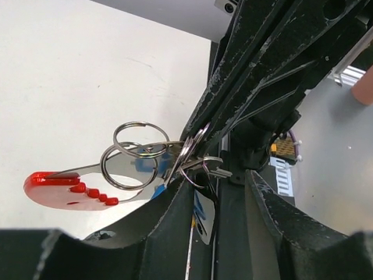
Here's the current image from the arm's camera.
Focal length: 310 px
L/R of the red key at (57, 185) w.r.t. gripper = left
